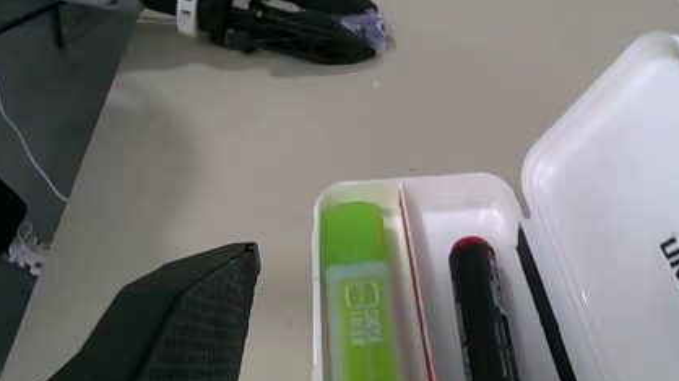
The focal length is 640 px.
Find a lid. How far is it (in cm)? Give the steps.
Location: (350, 226)
Edges: (321, 236), (384, 230)
Apparent size = sqrt((384 - 321)**2 + (236 - 230)**2) = 63 px
True size ~ 2.5 cm
Distance from the camera = focal length * true size / apparent size = 640 * 2.5 / 63 = 25.4 cm
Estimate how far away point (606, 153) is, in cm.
24.2
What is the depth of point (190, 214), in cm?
28.9
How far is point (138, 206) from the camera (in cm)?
29.2
